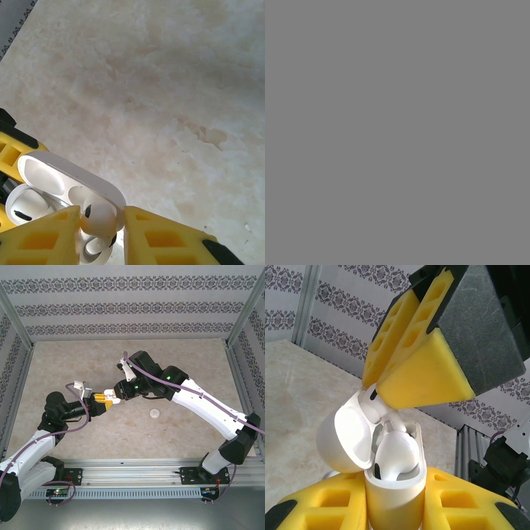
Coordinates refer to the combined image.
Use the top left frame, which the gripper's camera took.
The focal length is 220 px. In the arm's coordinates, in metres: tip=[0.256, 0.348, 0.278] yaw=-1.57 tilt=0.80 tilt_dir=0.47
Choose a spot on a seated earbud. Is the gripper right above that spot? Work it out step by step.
Seated earbud: at (26, 207)
Spot straight below the gripper: (102, 216)
Error right in the picture ≈ -0.041 m
Error up in the picture ≈ 0.003 m
Picture right, in the arm's axes = (cos(yaw), sin(yaw)) = (cos(-1.57), sin(-1.57)) = (0.001, -1.000)
Picture up, in the arm's axes = (-sin(yaw), cos(yaw)) = (1.000, 0.001)
Move = error right × picture right + error up × picture up = -0.041 × (0.001, -1.000) + 0.003 × (1.000, 0.001) = (0.003, 0.041) m
Goal = tip + move = (0.256, 0.348) + (0.003, 0.041) = (0.259, 0.389) m
Distance to move = √(0.003² + 0.041²) = 0.041 m
Lined up (within 0.02 m)? 0.041 ≥ 0.02, so no
